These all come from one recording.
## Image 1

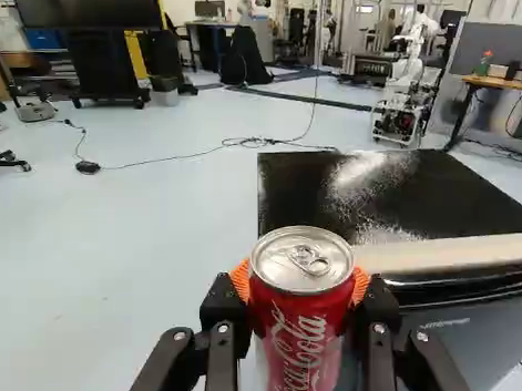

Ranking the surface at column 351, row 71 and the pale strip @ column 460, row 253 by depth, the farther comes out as the surface at column 351, row 71.
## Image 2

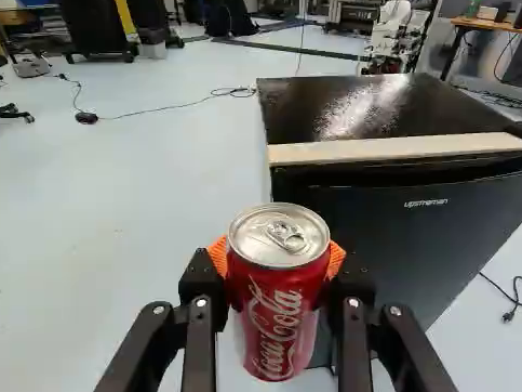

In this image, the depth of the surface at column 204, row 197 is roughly 1.50m.
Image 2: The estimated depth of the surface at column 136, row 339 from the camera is 0.11m.
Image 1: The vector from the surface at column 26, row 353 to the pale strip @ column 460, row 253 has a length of 1.44m.
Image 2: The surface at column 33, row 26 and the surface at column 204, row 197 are 5.16m apart.
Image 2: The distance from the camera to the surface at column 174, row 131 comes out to 2.15m.
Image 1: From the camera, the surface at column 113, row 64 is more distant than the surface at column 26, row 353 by 2.83m.
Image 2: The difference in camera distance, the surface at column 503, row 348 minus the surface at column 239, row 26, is -4.24m.
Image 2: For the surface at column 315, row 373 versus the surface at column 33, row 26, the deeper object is the surface at column 33, row 26.
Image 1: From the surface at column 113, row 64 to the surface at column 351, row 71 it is 4.37m.
